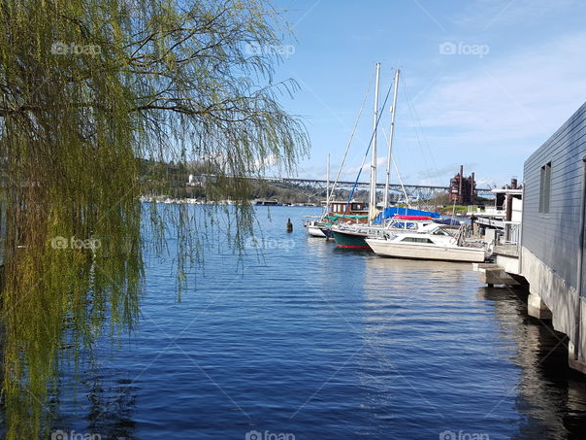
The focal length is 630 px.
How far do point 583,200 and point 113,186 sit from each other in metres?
9.49

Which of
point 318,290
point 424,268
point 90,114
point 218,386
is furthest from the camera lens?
point 424,268

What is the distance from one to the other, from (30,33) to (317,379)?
11.7 meters

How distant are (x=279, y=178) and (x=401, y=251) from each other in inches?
1665

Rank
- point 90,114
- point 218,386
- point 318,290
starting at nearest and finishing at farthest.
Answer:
point 90,114
point 218,386
point 318,290

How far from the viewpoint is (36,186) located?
5.35m

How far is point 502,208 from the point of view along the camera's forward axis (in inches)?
2829

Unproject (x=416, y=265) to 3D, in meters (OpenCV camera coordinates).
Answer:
(8.68, 3.21, 45.42)

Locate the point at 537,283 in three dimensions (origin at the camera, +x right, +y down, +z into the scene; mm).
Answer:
(8366, 2158, 22354)

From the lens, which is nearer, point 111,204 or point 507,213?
point 111,204

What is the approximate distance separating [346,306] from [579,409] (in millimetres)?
13431

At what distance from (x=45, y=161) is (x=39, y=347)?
65.9 inches

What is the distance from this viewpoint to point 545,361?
18.3 m

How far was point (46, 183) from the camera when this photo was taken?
5.36 meters

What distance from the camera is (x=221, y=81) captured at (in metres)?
7.00

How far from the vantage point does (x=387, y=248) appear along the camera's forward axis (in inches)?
1934

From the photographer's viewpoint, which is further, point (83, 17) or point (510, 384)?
point (510, 384)

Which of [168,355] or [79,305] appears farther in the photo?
[168,355]

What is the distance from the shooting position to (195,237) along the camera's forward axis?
23.4 ft

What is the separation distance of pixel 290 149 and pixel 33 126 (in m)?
3.03

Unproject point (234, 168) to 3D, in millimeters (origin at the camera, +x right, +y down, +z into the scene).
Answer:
(-648, -565, 6933)

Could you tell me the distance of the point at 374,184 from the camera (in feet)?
197

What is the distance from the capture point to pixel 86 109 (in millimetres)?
5685
